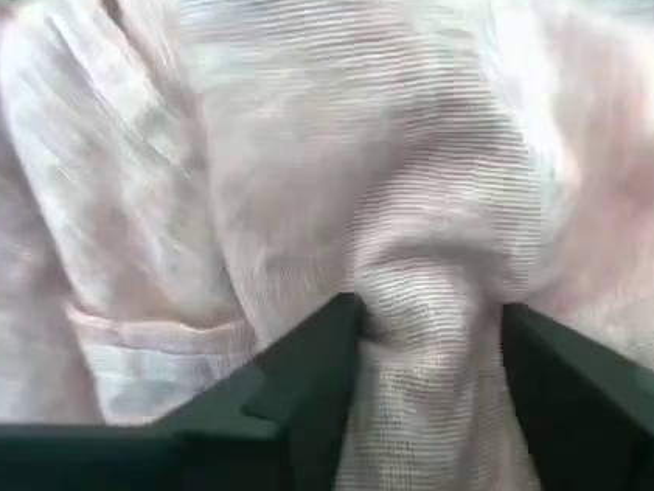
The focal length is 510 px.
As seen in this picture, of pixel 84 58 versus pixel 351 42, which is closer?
pixel 351 42

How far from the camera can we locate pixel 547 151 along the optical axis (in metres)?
0.09

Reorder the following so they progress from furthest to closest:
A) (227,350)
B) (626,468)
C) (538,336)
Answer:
1. (227,350)
2. (538,336)
3. (626,468)

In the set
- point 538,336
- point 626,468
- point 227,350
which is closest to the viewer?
point 626,468

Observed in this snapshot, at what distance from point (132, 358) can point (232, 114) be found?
60 millimetres

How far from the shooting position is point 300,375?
0.234 feet

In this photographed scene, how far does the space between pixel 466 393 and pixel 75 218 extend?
0.10m

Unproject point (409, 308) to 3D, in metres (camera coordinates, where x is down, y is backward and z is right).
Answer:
(0.012, -0.092, 0.015)

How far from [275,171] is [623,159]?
8.7 centimetres

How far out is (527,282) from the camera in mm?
99

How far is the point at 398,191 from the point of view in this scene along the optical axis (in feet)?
0.32

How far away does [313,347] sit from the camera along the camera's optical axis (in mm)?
81

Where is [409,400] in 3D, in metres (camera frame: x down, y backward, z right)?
(0.028, -0.089, 0.015)

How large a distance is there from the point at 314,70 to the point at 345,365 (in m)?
0.06

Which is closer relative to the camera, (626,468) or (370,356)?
(626,468)

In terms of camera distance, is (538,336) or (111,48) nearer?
(538,336)

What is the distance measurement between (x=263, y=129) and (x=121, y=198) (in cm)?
4.8

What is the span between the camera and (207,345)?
0.12m

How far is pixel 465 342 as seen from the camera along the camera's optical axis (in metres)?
0.09

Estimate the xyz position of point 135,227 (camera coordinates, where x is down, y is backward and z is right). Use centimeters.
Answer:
(-0.4, -13.0, -4.7)

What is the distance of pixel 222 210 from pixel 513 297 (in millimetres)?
64

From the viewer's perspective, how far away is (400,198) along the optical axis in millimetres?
98

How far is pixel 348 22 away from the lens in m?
0.09
